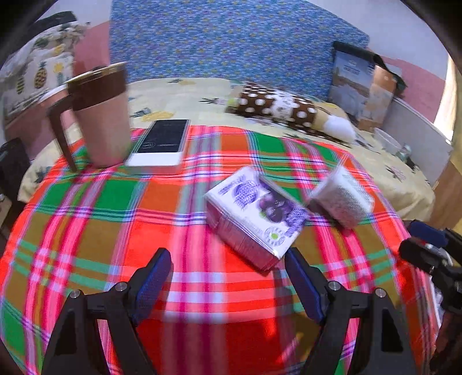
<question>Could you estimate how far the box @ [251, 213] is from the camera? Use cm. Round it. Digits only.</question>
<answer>12</answer>
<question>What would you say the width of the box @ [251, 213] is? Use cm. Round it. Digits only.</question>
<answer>7</answer>
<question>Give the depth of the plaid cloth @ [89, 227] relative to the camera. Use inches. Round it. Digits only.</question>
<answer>5</answer>
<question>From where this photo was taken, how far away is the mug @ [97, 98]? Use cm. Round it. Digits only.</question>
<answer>13</answer>
